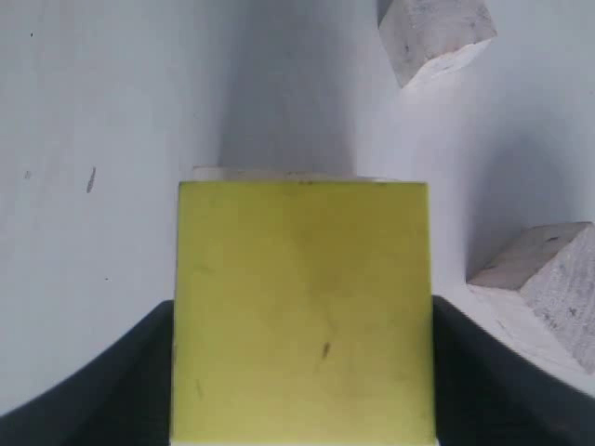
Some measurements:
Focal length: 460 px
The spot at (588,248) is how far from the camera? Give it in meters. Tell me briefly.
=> The spot at (588,248) appears at a camera distance of 0.22 m.
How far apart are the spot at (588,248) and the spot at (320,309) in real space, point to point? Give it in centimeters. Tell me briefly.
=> The Euclidean distance from the spot at (588,248) to the spot at (320,309) measures 18 cm.
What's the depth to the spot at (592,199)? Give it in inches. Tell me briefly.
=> The spot at (592,199) sits 11 in from the camera.
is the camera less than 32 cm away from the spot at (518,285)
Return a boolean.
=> true
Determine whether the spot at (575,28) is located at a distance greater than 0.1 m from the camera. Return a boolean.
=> true
